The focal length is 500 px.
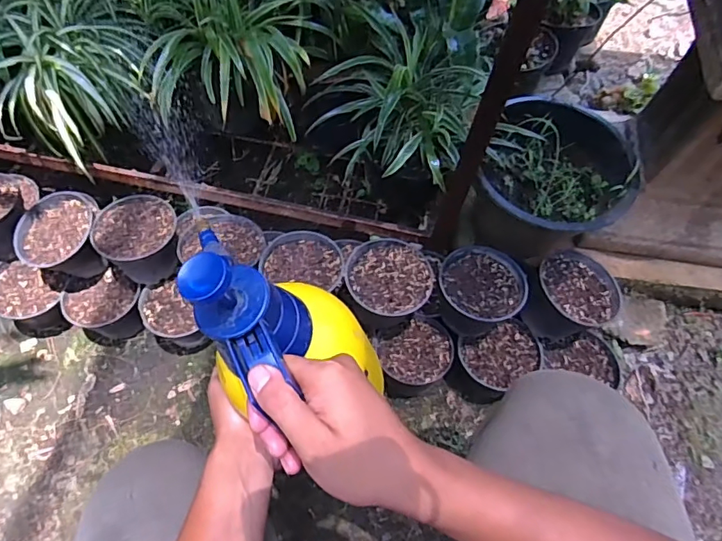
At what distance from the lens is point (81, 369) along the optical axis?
2.696ft

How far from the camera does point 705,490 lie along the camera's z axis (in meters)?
0.820

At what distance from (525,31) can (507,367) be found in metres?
0.488

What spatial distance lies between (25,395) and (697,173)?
115.9 centimetres

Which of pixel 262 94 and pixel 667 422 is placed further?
pixel 667 422

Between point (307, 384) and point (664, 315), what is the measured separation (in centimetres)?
87.6

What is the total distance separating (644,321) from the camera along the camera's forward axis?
93.0cm

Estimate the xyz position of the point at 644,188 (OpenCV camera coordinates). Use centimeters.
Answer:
(49.6, -14.4, 89.1)

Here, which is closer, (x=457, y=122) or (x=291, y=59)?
(x=457, y=122)

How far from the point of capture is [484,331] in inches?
32.01

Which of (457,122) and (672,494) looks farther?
(457,122)

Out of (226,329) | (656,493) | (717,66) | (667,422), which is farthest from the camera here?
(667,422)

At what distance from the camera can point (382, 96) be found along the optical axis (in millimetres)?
734

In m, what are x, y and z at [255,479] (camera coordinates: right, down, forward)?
(-0.091, 0.179, 0.424)

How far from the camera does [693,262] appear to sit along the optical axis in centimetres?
90.9

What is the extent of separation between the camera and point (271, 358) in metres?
0.321

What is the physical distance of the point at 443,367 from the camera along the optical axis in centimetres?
77.1

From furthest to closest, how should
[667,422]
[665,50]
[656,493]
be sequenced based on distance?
[665,50] → [667,422] → [656,493]

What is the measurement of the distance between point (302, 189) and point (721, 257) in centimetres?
79.1

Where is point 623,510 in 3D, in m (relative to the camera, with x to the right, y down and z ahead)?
(0.192, 0.176, 0.375)

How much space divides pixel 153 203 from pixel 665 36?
1.455 m

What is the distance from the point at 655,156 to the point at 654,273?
0.207 meters

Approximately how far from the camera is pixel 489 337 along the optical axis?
2.658 feet
